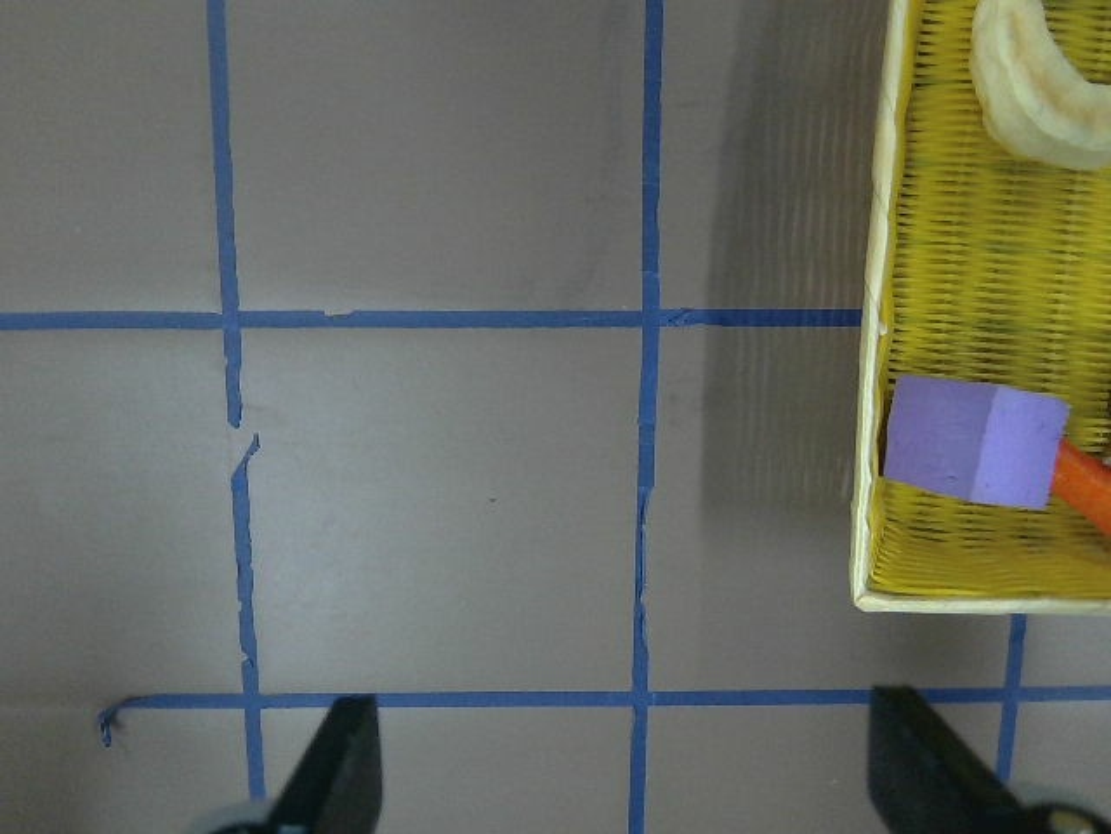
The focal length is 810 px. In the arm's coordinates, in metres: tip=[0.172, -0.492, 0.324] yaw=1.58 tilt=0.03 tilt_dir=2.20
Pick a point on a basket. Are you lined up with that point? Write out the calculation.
Basket: pixel (990, 244)
Where the gripper would land: (572, 469)
Gap right in the image ≈ 0.240 m
Gap up in the image ≈ 0.125 m
Image right, in the arm's axes = (cos(yaw), sin(yaw)) = (cos(1.58), sin(1.58)) = (-0.009, 1.000)
Image up, in the arm's axes = (-sin(yaw), cos(yaw)) = (-1.000, -0.009)
Move = gap right × image right + gap up × image up = 0.240 × (-0.009, 1.000) + 0.125 × (-1.000, -0.009) = (-0.127, 0.239) m
Goal = tip + move = (0.172, -0.492) + (-0.127, 0.239) = (0.045, -0.253) m
Length of the move = √((-0.127)² + 0.239²) = 0.271 m
Lined up (within 0.02 m)? 0.271 ≥ 0.02, so no
